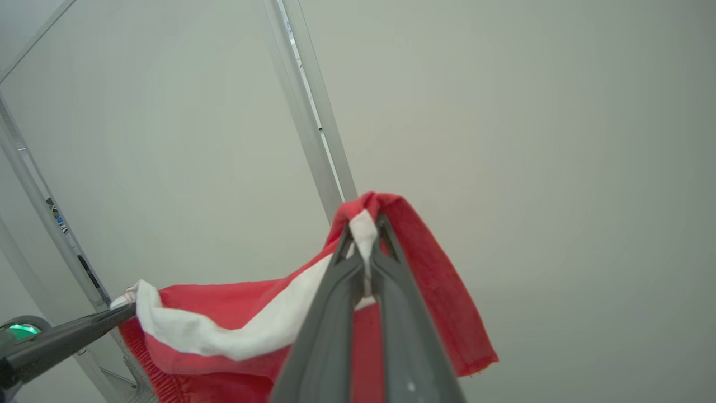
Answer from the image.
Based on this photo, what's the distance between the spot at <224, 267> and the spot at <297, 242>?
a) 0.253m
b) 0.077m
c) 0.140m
a
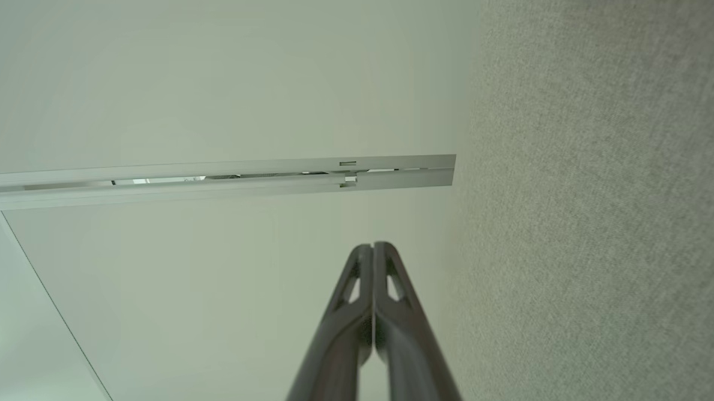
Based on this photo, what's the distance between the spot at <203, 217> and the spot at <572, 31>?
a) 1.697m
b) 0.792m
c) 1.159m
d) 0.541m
b
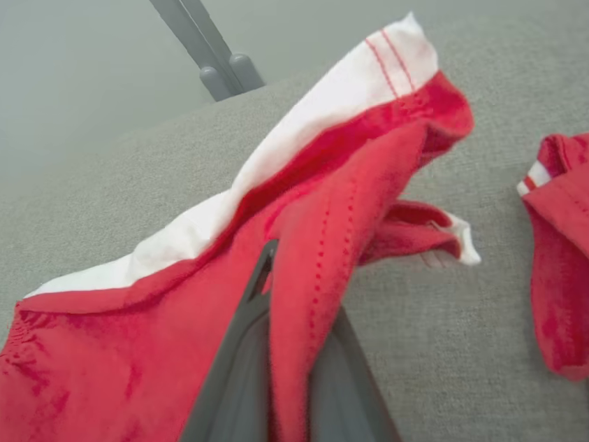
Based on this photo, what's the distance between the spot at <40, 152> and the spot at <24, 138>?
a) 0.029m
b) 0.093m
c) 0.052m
c
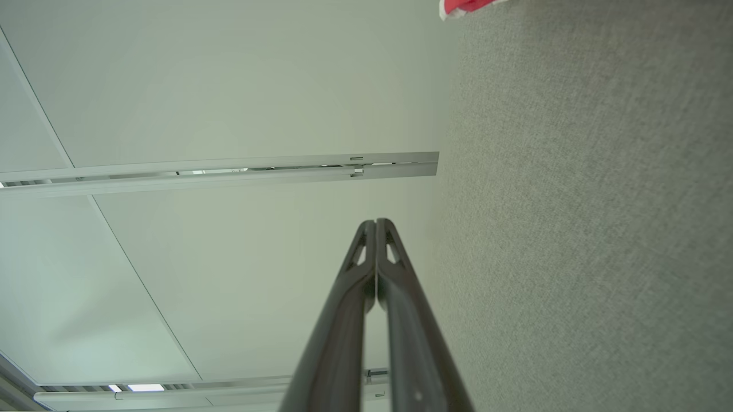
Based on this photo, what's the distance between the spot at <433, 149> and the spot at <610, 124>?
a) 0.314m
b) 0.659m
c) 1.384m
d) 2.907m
b
